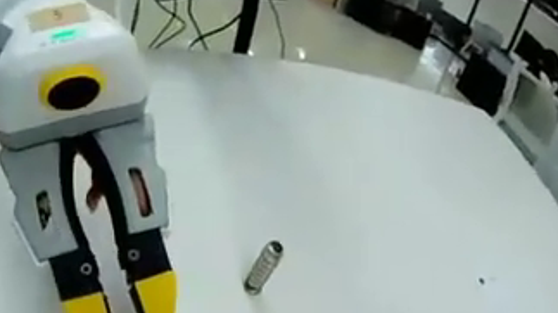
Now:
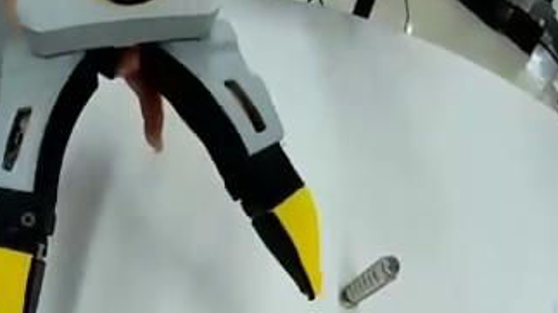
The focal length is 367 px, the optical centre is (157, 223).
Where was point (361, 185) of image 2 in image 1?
[250, 197]
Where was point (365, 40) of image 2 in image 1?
[245, 74]
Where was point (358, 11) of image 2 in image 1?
[237, 48]
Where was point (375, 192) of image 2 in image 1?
[263, 201]
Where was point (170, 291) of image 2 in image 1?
hidden
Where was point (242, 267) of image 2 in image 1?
hidden
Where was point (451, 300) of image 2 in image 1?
[351, 272]
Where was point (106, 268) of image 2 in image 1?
[46, 298]
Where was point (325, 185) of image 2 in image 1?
[217, 203]
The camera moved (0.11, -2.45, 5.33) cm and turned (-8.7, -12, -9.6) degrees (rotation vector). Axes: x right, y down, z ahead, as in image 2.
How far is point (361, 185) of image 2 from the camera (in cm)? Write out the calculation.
Match in image 1: (250, 197)
Lens distortion: too large to triangulate
Depth by eye ≈ 27.4 cm
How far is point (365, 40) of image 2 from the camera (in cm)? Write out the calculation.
Match in image 1: (245, 74)
Lens distortion: too large to triangulate
Depth by eye ≈ 40.0 cm
